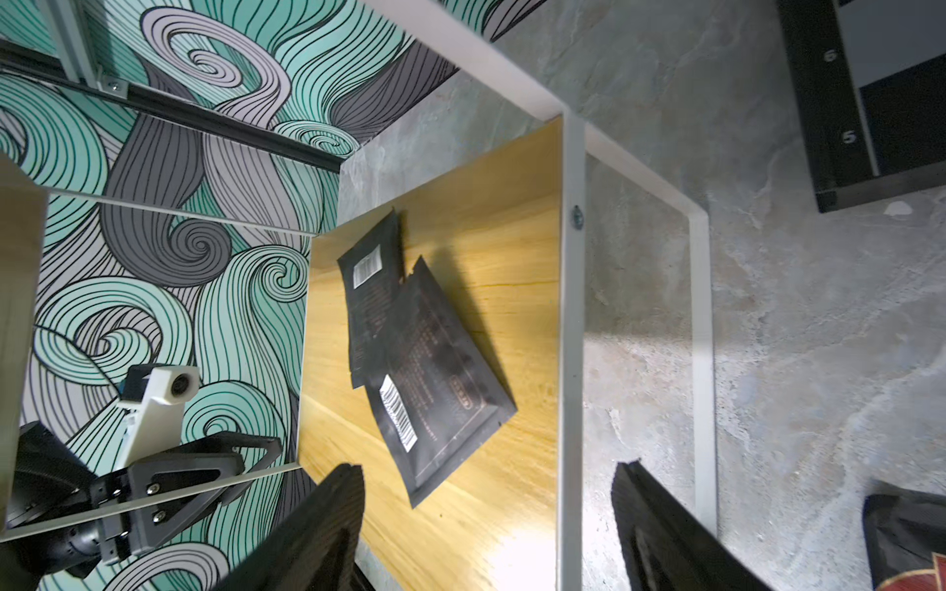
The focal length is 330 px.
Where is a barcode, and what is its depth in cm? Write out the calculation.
Location: (389, 390)
Opposite edges: (383, 382), (413, 445)
Size in the image = √((413 - 383)² + (445 - 382)²) = 70 px
Physical size ≈ 3.8 cm
Depth = focal length × physical size / size in the image = 330 × 3.8 / 70 = 17.9 cm
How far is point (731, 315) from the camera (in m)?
0.21
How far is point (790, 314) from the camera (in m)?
0.19
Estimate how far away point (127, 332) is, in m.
0.56
